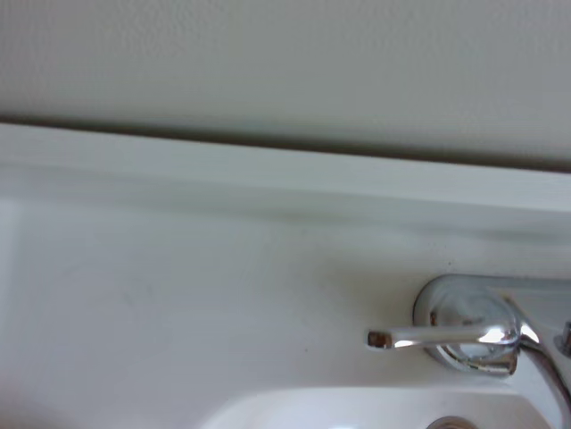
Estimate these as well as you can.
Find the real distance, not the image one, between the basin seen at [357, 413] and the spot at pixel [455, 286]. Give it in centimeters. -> Roughly 9.0 centimeters.
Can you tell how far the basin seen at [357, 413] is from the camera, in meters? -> Roughly 0.300 meters.
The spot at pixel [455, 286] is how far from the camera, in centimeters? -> Roughly 30.5 centimeters.
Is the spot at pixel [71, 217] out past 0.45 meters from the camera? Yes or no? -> No.
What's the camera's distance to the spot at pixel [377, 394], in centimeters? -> Roughly 30.2 centimeters.
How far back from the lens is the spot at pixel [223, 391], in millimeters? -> Roughly 294 millimeters.
